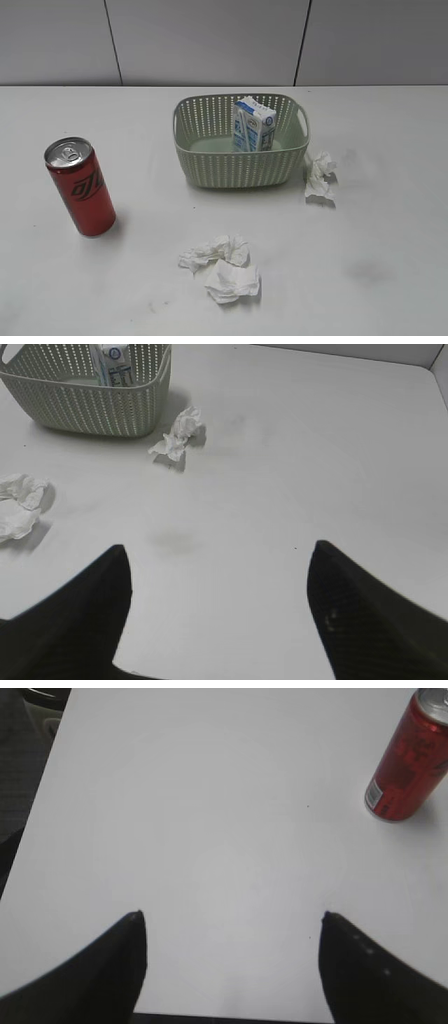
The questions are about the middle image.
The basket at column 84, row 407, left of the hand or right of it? Left
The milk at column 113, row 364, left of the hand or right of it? Left
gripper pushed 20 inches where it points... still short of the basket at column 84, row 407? No
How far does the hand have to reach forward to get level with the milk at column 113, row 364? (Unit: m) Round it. 0.38 metres
